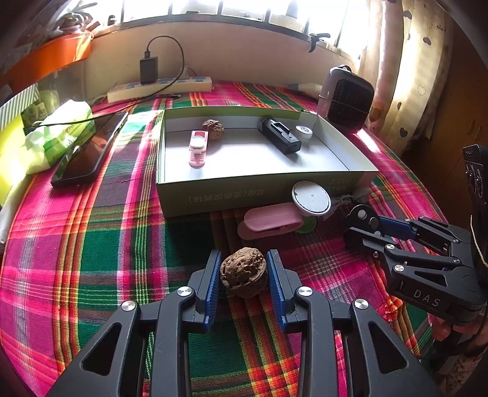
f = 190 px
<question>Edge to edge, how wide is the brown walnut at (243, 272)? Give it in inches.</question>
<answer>1.1</answer>
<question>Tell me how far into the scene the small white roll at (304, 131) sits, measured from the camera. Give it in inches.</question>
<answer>9.6</answer>
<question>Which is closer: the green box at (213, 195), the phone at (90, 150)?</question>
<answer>green box</answer>
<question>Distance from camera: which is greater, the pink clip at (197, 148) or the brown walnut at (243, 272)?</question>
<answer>pink clip</answer>
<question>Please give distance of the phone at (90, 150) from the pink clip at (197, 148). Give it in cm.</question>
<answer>15.7</answer>
